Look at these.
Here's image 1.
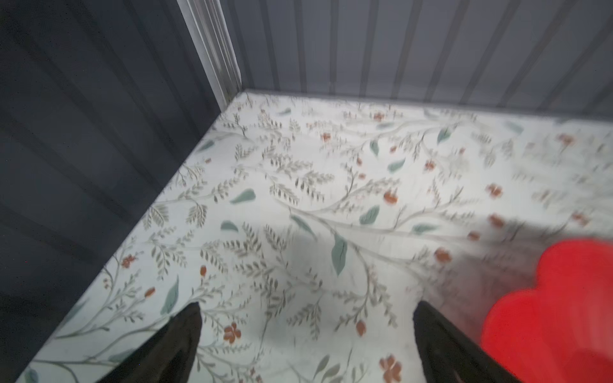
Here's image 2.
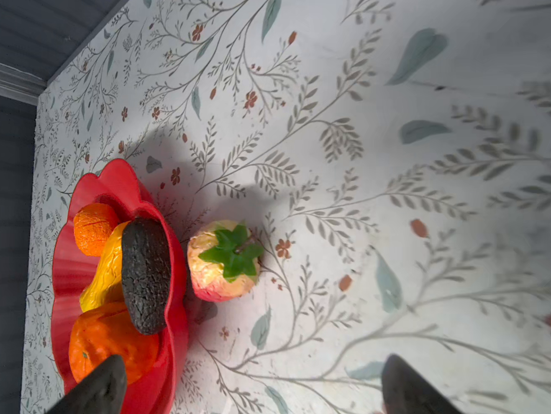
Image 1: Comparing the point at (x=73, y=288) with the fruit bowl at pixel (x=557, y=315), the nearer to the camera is the fruit bowl at pixel (x=557, y=315).
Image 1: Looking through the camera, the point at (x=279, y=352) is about 171 millimeters away.
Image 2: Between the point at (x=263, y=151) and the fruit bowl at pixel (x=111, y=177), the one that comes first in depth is the point at (x=263, y=151).
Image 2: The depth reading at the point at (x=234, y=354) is 219 millimeters.
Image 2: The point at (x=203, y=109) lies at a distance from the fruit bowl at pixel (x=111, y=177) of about 109 millimeters.
